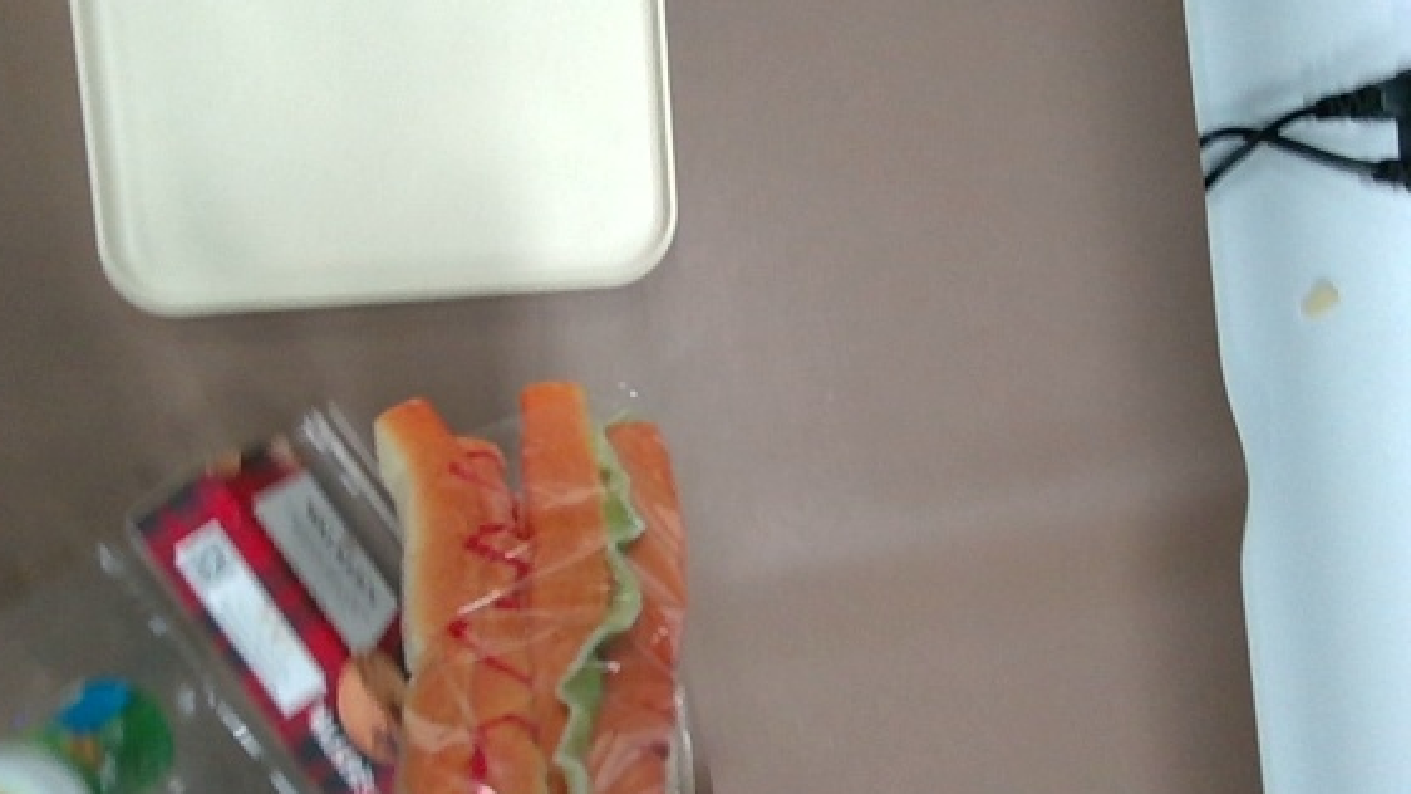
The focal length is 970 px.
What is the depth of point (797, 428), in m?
0.477
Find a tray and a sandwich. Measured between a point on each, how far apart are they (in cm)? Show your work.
Tray: pixel (357, 46), depth ≈ 44.6 cm
Sandwich: pixel (533, 649), depth ≈ 13.1 cm
Offset in the image plane ≈ 23.2 cm
Depth offset = 44.6 - 13.1 = 31.5 cm
Straight-line distance = sqrt(offset in the image plane^2 + depth offset^2) = sqrt(23.2^2 + 31.5^2) = 39.1 cm
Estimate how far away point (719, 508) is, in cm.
47.8
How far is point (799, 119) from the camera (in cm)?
46.2
